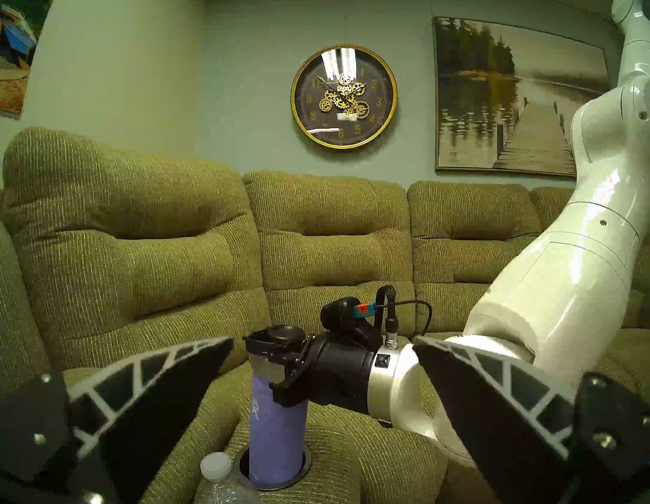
- measured depth of pixel (465, 146) (inches): 62.8
- nearer of pixel (158, 204) and the lavender flask at (277, 435): lavender flask at (277, 435)
- pixel (135, 85) camera depth (inches): 47.8
- pixel (135, 85) to the lavender flask at (277, 435) straight line (inches): 62.1
- pixel (86, 193) camera distance (inches): 22.7
